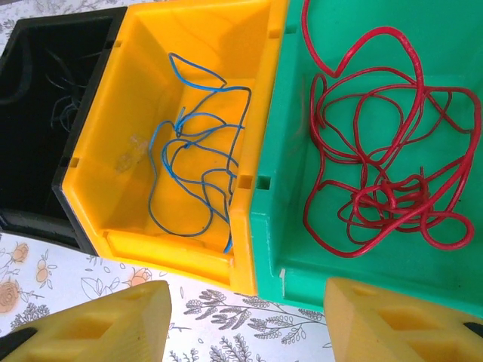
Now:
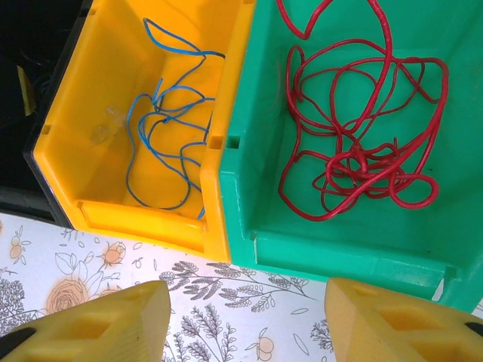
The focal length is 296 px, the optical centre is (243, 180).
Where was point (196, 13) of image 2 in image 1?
[218, 42]
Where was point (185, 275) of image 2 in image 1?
[212, 304]
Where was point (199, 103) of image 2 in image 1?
[220, 128]
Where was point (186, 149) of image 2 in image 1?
[208, 175]
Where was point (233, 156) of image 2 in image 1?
[264, 197]
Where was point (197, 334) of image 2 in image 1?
out of view
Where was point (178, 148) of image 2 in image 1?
[200, 174]
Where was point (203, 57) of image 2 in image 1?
[223, 82]
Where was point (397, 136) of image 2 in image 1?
[423, 165]
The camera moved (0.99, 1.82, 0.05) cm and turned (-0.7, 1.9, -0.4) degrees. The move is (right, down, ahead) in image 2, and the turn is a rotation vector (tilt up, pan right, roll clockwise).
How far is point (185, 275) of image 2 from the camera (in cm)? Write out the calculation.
In image 1: (212, 304)
Lens distortion: small
Corrected for the turn = (212, 304) rotated by (0.7, -1.9, 0.4) degrees = (201, 300)
Shift in y = 300 - 275 = 25 px
Pixels from centre = 300 - 180 = 120 px
Depth = (focal length × move down - pixels from centre × move ahead) / shift = (296 × 1.82 - 120 × 0.05) / 25 = (538.72 - 6) / 25 = 532.72 / 25 = 21.3 cm
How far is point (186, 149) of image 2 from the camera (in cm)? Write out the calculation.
In image 1: (208, 175)
Lens distortion: small
Corrected for the turn = (208, 175) rotated by (0.7, -1.9, 0.4) degrees = (198, 171)
Shift in y = 171 - 149 = 22 px
Pixels from centre = 171 - 180 = -9 px
Depth = (focal length × move down - pixels from centre × move ahead) / shift = (296 × 1.82 - (-9) × 0.05) / 22 = (538.72 - (-0.45)) / 22 = 539.17 / 22 = 24.5 cm
